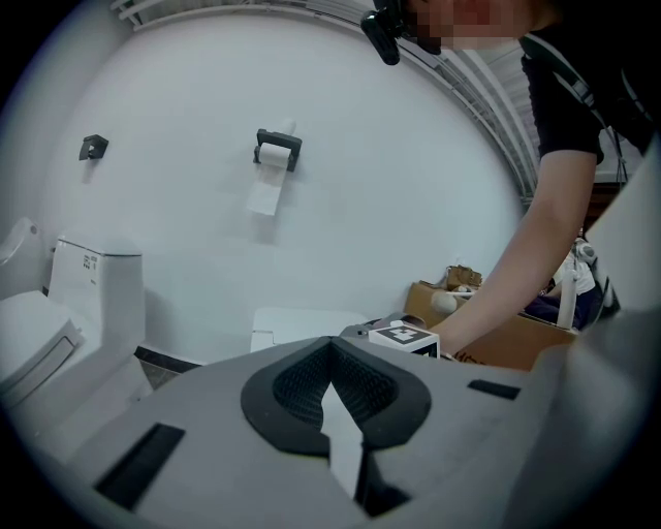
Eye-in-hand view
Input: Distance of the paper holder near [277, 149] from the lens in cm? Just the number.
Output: 42.6
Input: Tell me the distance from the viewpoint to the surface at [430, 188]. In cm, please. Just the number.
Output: 76.9
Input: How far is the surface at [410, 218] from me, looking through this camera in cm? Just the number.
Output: 74.1
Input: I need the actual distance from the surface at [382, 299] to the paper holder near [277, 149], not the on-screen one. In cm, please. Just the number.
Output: 76.7
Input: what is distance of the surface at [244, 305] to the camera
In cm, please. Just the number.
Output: 55.1
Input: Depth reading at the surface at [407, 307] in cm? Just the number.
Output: 76.7
